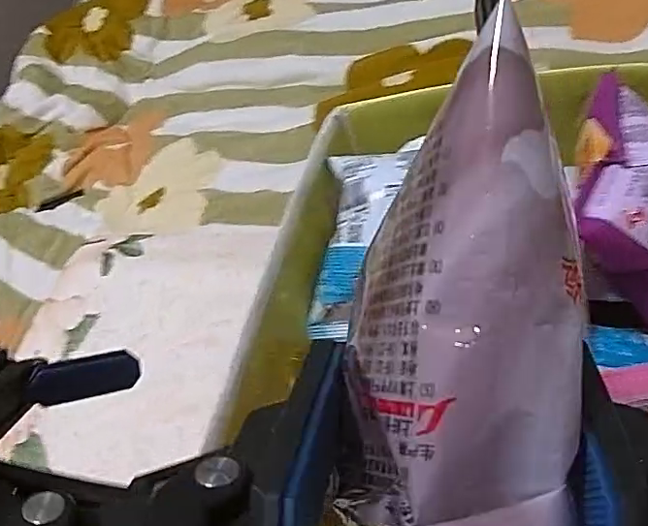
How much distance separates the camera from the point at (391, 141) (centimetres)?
About 40.5 centimetres.
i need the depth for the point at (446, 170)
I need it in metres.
Close to 0.092 metres.
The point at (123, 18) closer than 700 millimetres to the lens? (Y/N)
N
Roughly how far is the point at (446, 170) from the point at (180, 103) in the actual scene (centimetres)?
I get 113.0 centimetres.
